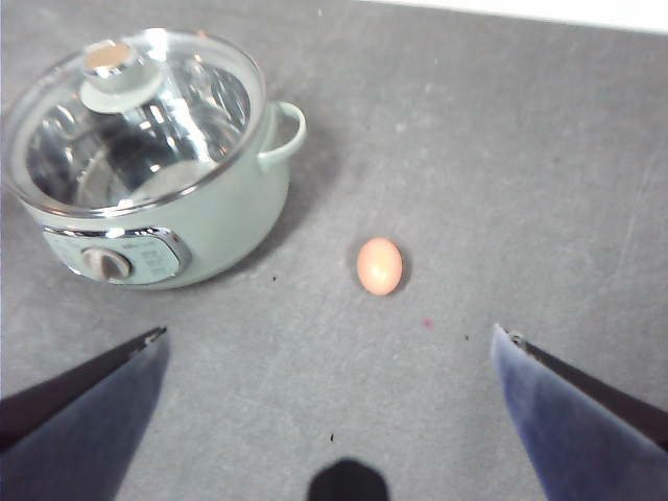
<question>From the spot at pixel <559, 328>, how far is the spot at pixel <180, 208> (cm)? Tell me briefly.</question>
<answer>Roughly 34.4 cm.</answer>
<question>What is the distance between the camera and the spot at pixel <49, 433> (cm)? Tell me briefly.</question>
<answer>Around 7.9 cm.</answer>
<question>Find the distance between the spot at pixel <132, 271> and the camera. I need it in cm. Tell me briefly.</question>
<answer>40.4 cm or so.</answer>
